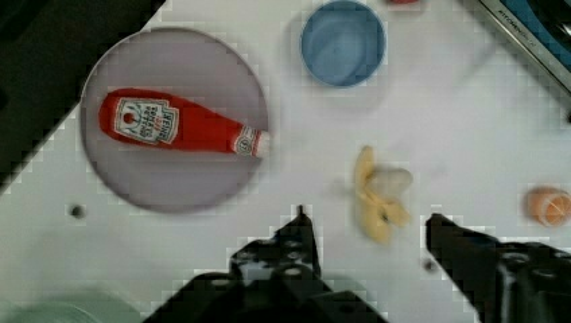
Work out how far the banana @ [379, 198] is from pixel [133, 85]. Round it. 35cm
Report the point-to-point distance between pixel [70, 209] and pixel [305, 84]. Round it. 35cm
How far into the scene is pixel [133, 85], counting from the camera? Round it. 54cm
Check whether the distance from the camera to the banana @ [379, 198] is below 30cm. No
distance from pixel [310, 244] to pixel [41, 168]? Round it. 53cm
In terms of distance to the camera, which is greater: pixel [41, 168] or pixel [550, 306]? Pixel [41, 168]
Roughly how far is pixel [550, 306] from pixel [432, 54] in the actual scene? Round it. 52cm
